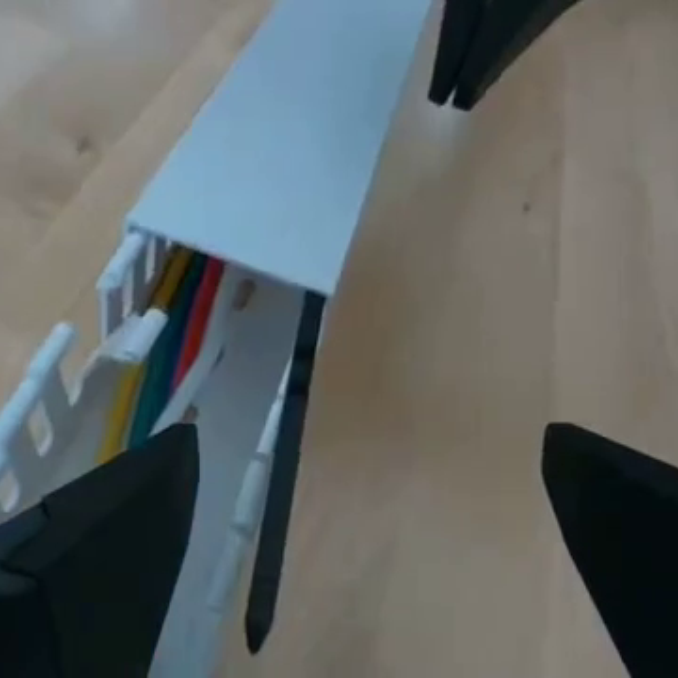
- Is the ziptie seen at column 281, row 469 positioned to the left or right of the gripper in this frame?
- left
